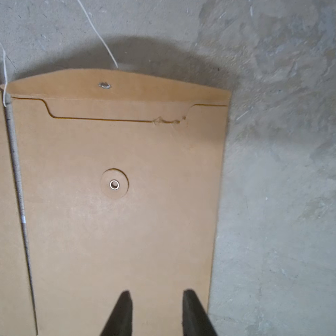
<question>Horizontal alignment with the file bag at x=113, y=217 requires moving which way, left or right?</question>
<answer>left</answer>
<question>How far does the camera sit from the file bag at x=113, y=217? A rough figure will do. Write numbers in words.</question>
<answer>eight inches</answer>
